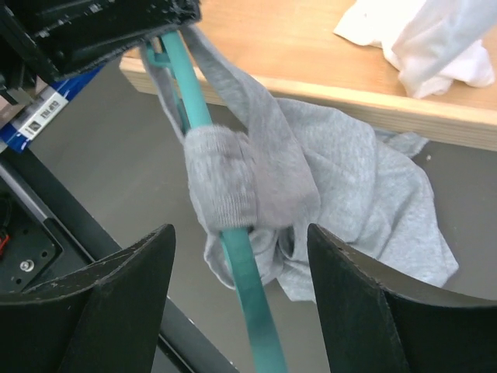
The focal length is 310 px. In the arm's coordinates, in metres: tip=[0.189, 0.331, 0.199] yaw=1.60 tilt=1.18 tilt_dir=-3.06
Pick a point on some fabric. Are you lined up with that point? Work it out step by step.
Fabric: at (306, 180)
Going straight down, the gripper lands at: (240, 230)
Offset right in the image ≈ 0.040 m
Offset up in the image ≈ 0.053 m
Image right, in the arm's axes = (cos(yaw), sin(yaw)) = (cos(1.60), sin(1.60)) = (-0.029, 1.000)
Image up, in the arm's axes = (-sin(yaw), cos(yaw)) = (-1.000, -0.029)
Move = offset right × image right + offset up × image up = 0.040 × (-0.029, 1.000) + 0.053 × (-1.000, -0.029) = (-0.054, 0.038) m
Target = tip + move = (0.189, 0.331) + (-0.054, 0.038) = (0.135, 0.369) m
Length of the move = √((-0.054)² + 0.038²) = 0.066 m
Lined up (within 0.02 m)? 0.066 ≥ 0.02, so no
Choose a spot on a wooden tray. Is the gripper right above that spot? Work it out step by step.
Wooden tray: at (283, 42)
Going straight down, the gripper lands at: (240, 230)
Offset right in the image ≈ 0.029 m
Offset up in the image ≈ 0.265 m
Image right, in the arm's axes = (cos(yaw), sin(yaw)) = (cos(1.60), sin(1.60)) = (-0.029, 1.000)
Image up, in the arm's axes = (-sin(yaw), cos(yaw)) = (-1.000, -0.029)
Move = offset right × image right + offset up × image up = 0.029 × (-0.029, 1.000) + 0.265 × (-1.000, -0.029) = (-0.266, 0.021) m
Target = tip + move = (0.189, 0.331) + (-0.266, 0.021) = (-0.077, 0.352) m
Length of the move = √((-0.266)² + 0.021²) = 0.267 m
Lined up (within 0.02 m)? 0.267 ≥ 0.02, so no
